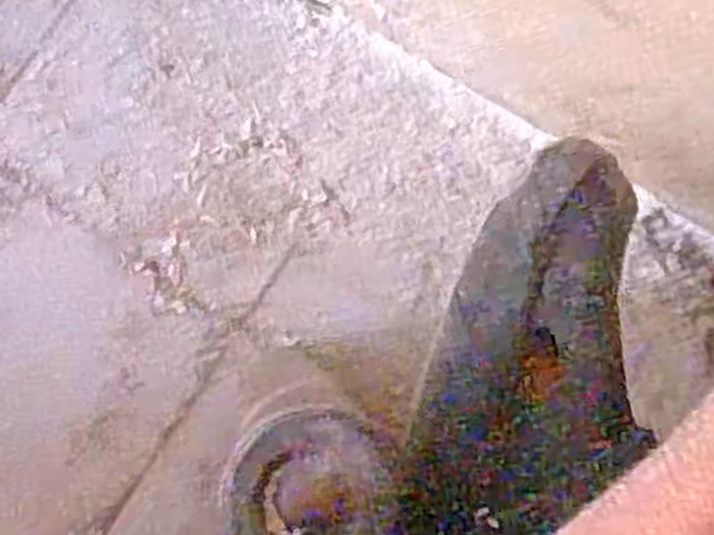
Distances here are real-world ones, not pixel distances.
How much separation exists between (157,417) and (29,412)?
4.73 inches

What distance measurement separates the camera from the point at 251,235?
2.737 ft

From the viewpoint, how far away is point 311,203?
0.842 m

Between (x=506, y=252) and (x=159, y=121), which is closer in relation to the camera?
(x=506, y=252)

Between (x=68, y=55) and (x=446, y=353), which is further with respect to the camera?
(x=68, y=55)

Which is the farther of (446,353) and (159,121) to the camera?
(159,121)

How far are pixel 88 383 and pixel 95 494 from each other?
0.097 meters

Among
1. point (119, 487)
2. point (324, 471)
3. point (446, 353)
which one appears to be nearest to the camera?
point (324, 471)

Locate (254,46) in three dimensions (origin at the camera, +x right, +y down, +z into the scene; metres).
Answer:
(-0.095, -0.206, 0.844)

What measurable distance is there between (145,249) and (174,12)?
228 millimetres

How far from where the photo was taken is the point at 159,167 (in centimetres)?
82.9

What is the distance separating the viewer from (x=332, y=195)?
0.843m

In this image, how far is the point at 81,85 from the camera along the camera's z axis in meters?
0.828

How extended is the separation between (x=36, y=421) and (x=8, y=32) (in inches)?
14.61

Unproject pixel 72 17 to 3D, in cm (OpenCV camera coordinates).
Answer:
(-26.9, -23.8, 83.0)

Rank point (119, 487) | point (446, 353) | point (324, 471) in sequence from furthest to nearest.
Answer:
point (119, 487) → point (446, 353) → point (324, 471)

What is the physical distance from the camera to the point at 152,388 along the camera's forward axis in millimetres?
809

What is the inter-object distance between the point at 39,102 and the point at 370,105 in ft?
1.017

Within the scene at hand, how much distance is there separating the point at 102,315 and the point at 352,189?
25.5 cm

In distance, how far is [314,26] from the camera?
0.840 meters

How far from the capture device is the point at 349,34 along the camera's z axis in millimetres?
841

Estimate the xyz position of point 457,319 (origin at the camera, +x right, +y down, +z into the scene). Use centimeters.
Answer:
(3.9, 2.1, 38.8)

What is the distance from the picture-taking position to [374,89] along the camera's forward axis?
843mm
